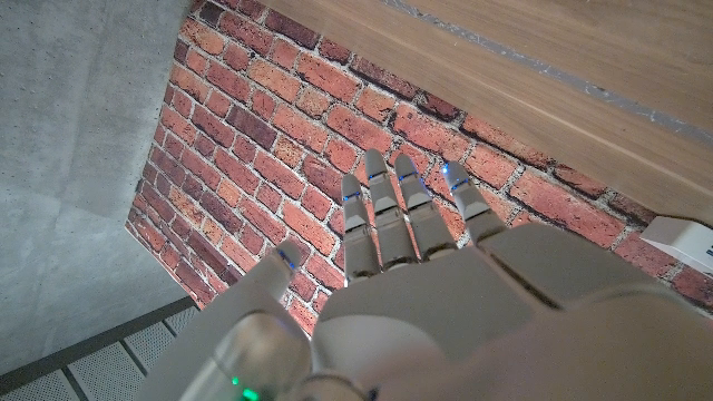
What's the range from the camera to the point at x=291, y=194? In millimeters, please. Approximately 698 mm.
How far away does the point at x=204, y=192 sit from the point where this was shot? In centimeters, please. Approximately 82.1 cm.
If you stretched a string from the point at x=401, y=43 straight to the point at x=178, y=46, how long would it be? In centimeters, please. Approximately 81.4 cm.
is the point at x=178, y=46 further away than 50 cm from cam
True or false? True.
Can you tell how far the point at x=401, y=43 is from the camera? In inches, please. Approximately 16.1 in.
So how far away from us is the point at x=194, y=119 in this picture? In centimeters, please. Approximately 81.9 cm.
